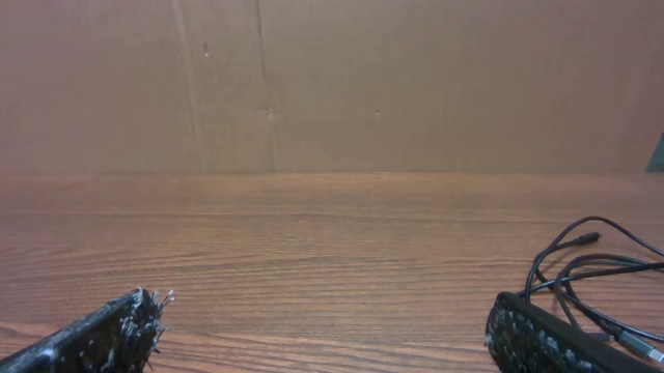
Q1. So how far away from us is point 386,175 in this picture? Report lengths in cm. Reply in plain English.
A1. About 61cm from the camera.

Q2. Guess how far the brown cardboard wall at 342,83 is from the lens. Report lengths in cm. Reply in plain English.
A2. 57cm or so.

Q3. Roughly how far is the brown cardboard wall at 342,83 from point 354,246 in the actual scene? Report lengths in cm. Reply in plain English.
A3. Looks like 29cm.

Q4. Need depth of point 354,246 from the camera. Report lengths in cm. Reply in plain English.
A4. 43cm.

